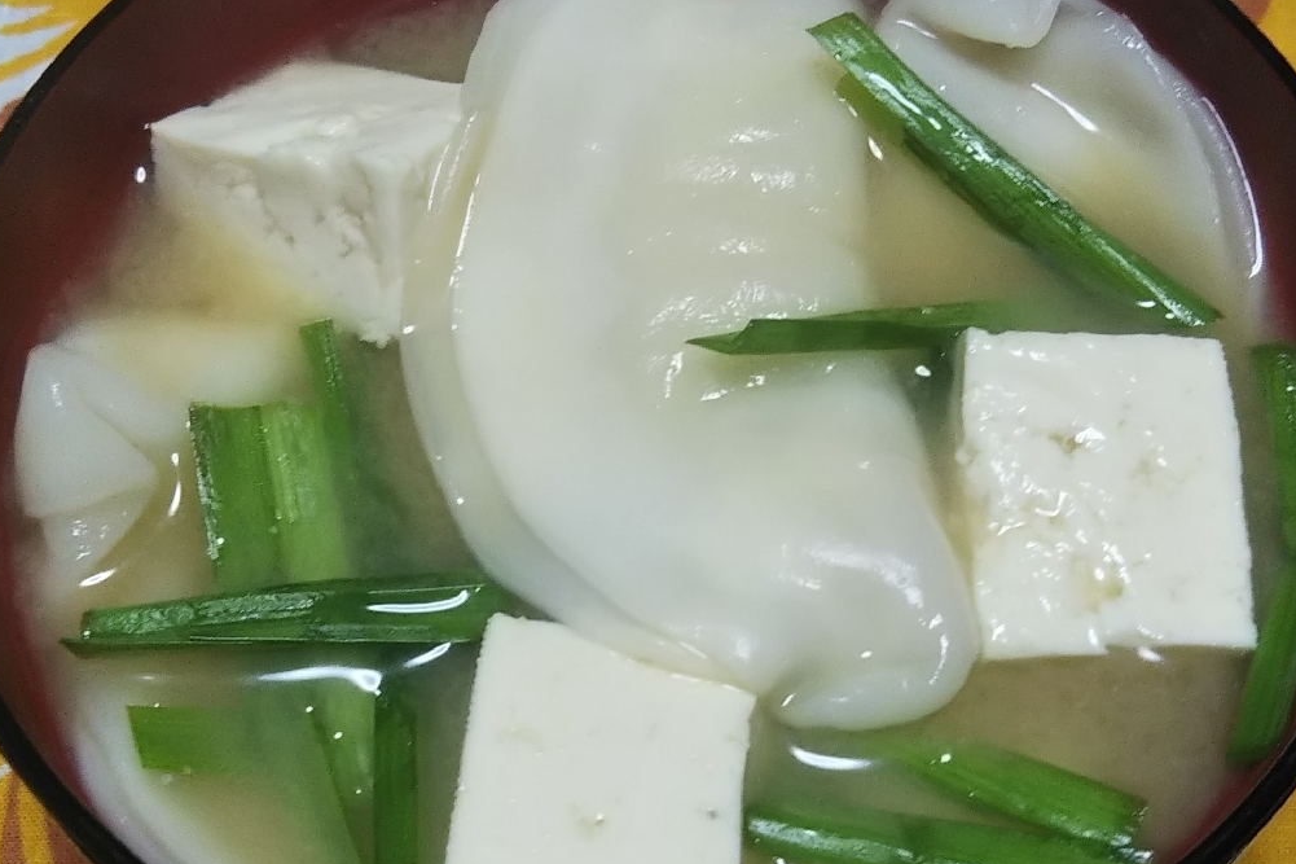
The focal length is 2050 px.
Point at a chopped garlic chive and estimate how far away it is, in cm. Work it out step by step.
Location: (301, 614)
Edges: (64, 640), (508, 599)
Apparent span = √((508 - 64)² + (640 - 599)²) = 446 px
Real span ≈ 3.6 cm
Distance from the camera = focal length × real span / apparent span = 2050 × 3.6 / 446 = 16.5 cm
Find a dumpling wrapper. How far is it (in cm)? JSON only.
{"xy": [598, 311], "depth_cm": 17.9}
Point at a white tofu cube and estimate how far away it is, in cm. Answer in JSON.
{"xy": [596, 821], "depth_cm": 15.2}
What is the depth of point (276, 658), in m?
0.17
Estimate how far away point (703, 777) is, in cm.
15.4
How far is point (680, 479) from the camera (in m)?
0.17
